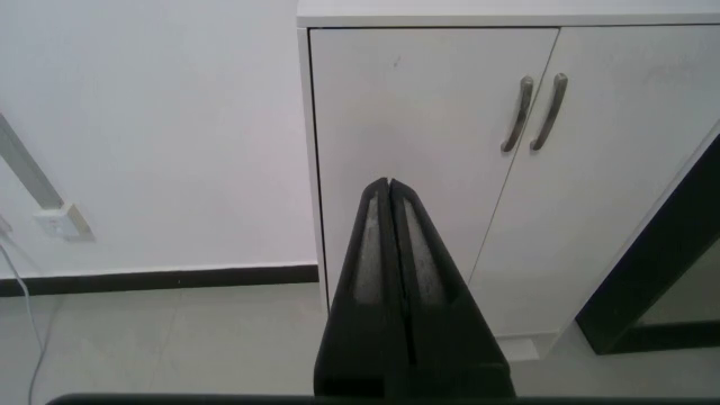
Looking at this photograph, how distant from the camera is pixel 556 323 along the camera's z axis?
26.96 inches

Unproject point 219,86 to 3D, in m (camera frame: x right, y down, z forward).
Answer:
(-0.219, -0.192, 0.582)

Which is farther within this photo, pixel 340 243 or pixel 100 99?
pixel 100 99

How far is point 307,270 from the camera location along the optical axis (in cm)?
88.6

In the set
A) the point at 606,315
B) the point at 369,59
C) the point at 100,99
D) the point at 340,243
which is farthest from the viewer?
the point at 606,315

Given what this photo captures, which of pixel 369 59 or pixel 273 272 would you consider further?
pixel 273 272

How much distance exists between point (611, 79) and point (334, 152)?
0.932 ft

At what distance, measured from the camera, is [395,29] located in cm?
30.6

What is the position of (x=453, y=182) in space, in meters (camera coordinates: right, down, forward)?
(0.111, -0.028, 0.427)

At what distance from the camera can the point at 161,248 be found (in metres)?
0.805

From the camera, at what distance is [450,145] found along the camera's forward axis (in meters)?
0.390

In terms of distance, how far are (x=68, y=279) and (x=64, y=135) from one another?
40.8cm

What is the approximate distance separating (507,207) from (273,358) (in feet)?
1.932

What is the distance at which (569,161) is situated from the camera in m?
0.425

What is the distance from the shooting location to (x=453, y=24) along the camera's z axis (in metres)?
0.307

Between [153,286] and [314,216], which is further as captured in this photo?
[153,286]

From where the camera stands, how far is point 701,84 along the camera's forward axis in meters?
0.373

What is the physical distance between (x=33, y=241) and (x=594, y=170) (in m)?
1.035

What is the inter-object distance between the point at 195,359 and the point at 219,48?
24.74 inches

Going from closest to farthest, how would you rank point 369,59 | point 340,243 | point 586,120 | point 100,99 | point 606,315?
1. point 369,59
2. point 586,120
3. point 340,243
4. point 100,99
5. point 606,315

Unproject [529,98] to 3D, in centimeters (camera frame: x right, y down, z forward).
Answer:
(16.7, -10.5, 35.6)

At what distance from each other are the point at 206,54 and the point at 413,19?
1.241 ft

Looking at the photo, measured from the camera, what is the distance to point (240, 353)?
2.604 feet
